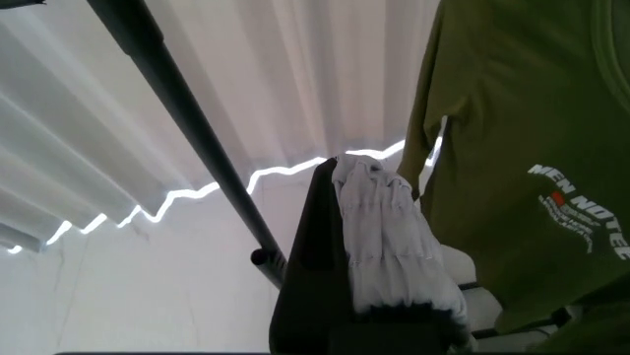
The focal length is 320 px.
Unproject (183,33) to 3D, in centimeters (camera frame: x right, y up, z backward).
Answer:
(-34.2, 39.1, -83.9)

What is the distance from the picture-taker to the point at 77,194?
119.3cm

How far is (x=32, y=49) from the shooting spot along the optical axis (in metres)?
0.779

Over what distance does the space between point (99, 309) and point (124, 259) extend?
0.194 meters

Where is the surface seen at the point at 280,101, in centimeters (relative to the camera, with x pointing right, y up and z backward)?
(-11.2, 27.1, -109.2)

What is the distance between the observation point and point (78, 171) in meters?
1.122

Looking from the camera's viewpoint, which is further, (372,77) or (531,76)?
(372,77)

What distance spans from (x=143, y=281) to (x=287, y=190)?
66.7 cm

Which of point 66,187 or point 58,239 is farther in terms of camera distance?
point 58,239

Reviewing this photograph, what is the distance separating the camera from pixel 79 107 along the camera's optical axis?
3.089 feet

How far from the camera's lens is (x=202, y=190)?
1.394m

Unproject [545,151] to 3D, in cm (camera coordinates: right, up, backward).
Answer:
(25.2, 3.2, -34.2)

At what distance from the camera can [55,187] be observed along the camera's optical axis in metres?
1.171

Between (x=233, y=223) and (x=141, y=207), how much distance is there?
39.3cm

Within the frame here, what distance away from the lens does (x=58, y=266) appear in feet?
4.348

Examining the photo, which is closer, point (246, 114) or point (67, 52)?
point (67, 52)

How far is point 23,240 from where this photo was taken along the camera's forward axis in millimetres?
1360

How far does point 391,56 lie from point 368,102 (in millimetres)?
186

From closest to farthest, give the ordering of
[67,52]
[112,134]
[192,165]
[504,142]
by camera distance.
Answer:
[504,142], [67,52], [112,134], [192,165]

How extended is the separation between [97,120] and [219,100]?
0.379 m

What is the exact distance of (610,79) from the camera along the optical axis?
25.9cm

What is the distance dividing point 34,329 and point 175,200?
0.682 metres

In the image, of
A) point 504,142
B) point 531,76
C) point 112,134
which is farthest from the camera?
point 112,134
